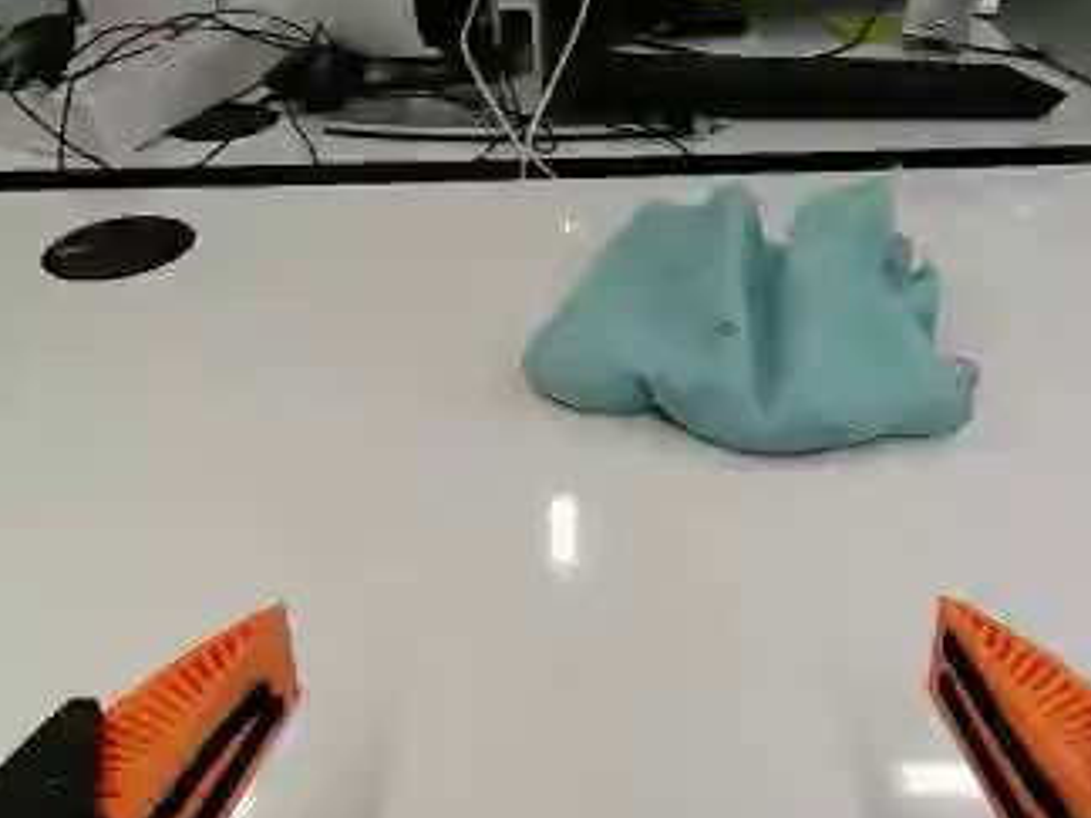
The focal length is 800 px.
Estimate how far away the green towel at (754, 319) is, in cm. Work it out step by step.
Real span ≈ 21.7 cm
Edges: (538, 330), (942, 311)
Apparent span = sqrt((942 - 538)^2 + (330 - 311)^2) = 404 px
Depth = focal length * real span / apparent span = 800 * 21.7 / 404 = 43.0 cm
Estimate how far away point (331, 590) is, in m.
0.29
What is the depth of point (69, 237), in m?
0.50
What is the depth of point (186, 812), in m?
0.14
